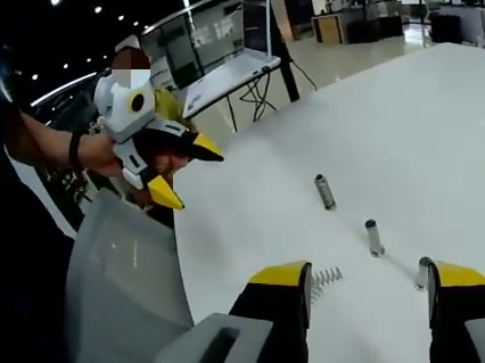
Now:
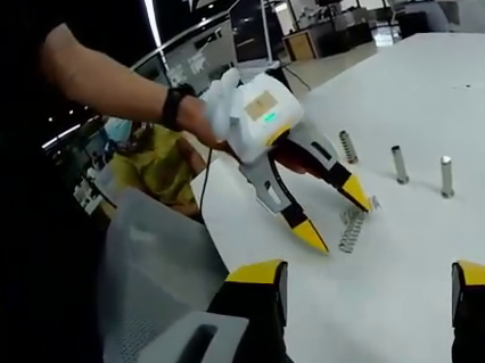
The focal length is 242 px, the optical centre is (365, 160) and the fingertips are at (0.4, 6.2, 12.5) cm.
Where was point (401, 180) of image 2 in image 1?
[375, 251]
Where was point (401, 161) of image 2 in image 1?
[376, 236]
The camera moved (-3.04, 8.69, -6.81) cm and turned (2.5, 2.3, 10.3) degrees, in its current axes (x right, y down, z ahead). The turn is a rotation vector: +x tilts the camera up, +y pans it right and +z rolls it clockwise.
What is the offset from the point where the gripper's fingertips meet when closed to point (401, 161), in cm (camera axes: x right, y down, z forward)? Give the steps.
Same point in image 1: (376, 236)
Lens distortion: small
With the camera's turn undone = (376, 236) rotated by (-2.5, -2.3, -10.3) degrees = (381, 245)
Parallax in y = 245 - 161 = 84 px
Pixels from centre = 245 - 160 = 85 px
Depth = (focal length · move down - pixels from centre · move ahead) / parallax = (242 · 8.69 - 85 · (-6.81)) / 84 = (2102.98 - (-578.85)) / 84 = 2681.83 / 84 = 31.9 cm
Right of the camera = (x - centre x) · depth / focal length = (401 - 365) · 31.9 / 242 = 4.7 cm
Down from the camera = (y - centre y) · depth / focal length = (161 - 160) · 31.9 / 242 = 0.1 cm
From the fingertips = (right, down, depth) - fingertips = (4.7, 0.1, 31.9) - (0.4, 6.2, 12.5) = (4.3, -6.1, 19.4) cm
Is that point where the fingertips would close? no
